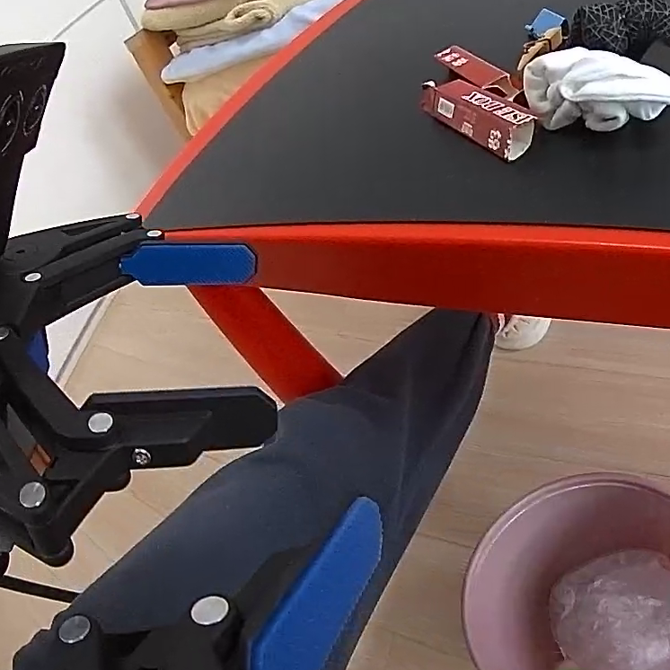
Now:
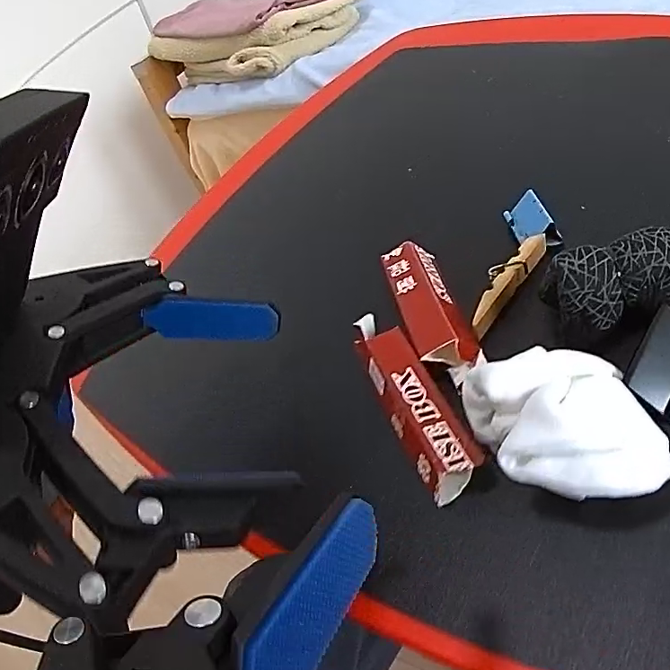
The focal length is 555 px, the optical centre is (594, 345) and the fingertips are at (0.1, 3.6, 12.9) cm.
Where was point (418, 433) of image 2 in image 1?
[490, 116]
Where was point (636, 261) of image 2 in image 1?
[634, 9]
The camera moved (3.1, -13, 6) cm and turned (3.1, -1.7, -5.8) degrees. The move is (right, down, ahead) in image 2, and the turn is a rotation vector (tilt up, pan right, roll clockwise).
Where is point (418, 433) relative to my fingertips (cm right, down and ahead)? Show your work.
Match in image 1: (490, 116)
Lens distortion: too large to triangulate
Estimated depth ≈ 18.9 cm
Right of the camera ≈ -6.3 cm
Down from the camera ≈ 3.1 cm
From the fingertips = (right, down, depth) - fingertips = (-6.3, 3.1, 18.9) - (0.1, 3.6, 12.9) = (-6.4, -0.5, 6.0) cm
If I closed now, would that point be between the fingertips? no
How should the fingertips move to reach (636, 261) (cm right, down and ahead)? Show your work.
Match in image 1: (634, 9)
Lens distortion: too large to triangulate
Estimated depth ≈ 20.3 cm
Right of the camera = (x - centre x) * depth / focal length = (636 - 594) * 20.3 / 555 = 1.5 cm
Down from the camera = (y - centre y) * depth / focal length = (261 - 345) * 20.3 / 555 = -3.1 cm
From the fingertips = (right, down, depth) - fingertips = (1.5, -3.1, 20.3) - (0.1, 3.6, 12.9) = (1.4, -6.7, 7.4) cm
If I closed now, would that point be between the fingertips? no
